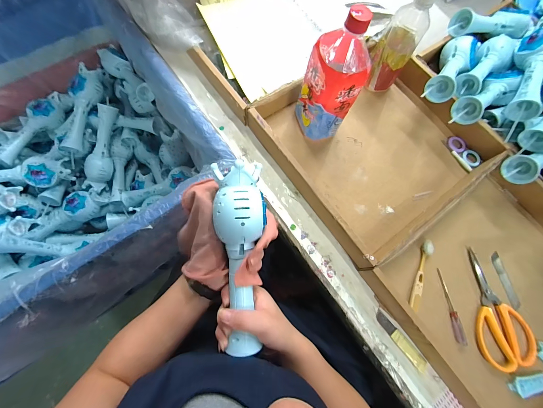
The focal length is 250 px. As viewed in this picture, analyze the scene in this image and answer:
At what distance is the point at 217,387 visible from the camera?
10.33 inches

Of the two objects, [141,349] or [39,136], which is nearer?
[141,349]

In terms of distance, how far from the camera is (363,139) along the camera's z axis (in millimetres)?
516

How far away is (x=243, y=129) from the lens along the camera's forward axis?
504 mm

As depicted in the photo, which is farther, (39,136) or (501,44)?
(39,136)

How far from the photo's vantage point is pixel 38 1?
559mm

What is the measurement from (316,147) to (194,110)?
0.246 m

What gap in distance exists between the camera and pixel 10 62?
611 mm

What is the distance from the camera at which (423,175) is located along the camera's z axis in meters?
0.508

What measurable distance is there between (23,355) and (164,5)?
670 millimetres

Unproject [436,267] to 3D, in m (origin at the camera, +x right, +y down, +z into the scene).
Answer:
(0.292, 0.111, 0.444)

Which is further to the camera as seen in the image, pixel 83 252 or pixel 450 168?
pixel 450 168

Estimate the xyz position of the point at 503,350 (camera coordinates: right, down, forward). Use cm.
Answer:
(38.1, 24.1, 41.3)

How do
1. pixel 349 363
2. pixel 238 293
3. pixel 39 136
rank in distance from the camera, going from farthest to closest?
pixel 39 136 > pixel 349 363 > pixel 238 293

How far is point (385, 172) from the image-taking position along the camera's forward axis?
1.634ft

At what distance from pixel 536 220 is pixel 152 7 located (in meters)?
0.840

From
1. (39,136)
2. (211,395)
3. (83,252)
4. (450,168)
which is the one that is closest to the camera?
(211,395)

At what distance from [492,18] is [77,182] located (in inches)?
45.23

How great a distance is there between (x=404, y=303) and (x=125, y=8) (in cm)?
72.3

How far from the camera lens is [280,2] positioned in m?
0.527

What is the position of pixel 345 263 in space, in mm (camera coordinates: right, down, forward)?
(131, 104, 444)

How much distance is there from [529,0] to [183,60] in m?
0.863

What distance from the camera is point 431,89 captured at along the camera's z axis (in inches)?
18.53
